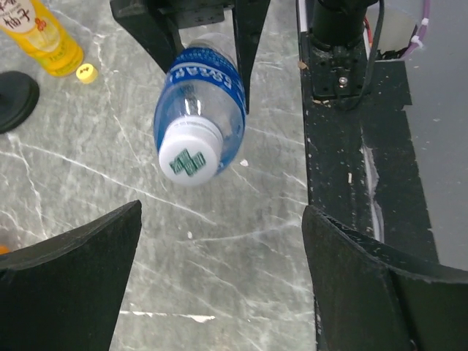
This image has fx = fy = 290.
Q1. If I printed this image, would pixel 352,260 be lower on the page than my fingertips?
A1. yes

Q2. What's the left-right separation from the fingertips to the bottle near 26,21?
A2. left by 0.271 m

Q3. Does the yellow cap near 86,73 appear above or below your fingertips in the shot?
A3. above

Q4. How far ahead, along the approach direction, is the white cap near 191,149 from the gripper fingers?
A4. 0.012 m

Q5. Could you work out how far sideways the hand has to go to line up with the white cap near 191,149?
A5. left by 0.013 m

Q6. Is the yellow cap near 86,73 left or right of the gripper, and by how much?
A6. left by 0.225 m

